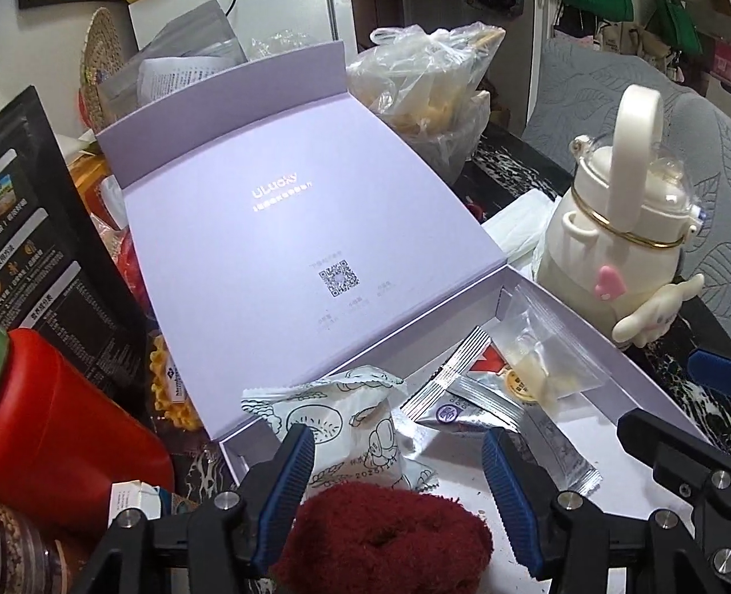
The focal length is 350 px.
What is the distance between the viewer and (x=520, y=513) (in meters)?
0.067

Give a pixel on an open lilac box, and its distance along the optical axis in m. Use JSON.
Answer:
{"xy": [648, 388], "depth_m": 0.156}

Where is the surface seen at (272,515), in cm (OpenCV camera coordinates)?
(-2.4, 5.2, 7.1)

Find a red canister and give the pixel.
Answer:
(54, 428)

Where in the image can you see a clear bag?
(539, 354)

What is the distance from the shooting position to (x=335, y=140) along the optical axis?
0.263 metres

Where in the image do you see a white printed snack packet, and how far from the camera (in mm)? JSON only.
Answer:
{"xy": [351, 422], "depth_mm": 158}

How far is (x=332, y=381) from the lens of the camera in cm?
17.2

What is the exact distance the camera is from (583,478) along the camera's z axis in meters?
0.161

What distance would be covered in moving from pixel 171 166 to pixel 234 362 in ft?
0.583

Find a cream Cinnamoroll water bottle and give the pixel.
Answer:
(619, 228)

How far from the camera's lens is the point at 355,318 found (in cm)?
20.2

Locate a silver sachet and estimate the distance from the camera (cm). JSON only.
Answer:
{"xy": [488, 405], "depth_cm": 16.2}

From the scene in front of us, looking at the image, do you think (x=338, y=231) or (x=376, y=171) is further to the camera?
(x=376, y=171)

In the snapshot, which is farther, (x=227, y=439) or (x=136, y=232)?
(x=136, y=232)

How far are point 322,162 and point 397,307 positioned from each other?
0.127 m

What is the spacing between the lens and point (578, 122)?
610mm

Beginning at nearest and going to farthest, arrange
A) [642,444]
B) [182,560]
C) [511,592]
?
[182,560] < [642,444] < [511,592]

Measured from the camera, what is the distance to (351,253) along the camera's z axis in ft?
0.721

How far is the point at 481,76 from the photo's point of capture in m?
0.319

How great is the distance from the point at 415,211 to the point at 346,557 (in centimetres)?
21.0

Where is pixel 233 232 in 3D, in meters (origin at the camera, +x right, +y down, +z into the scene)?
(-0.087, -0.044, 0.219)
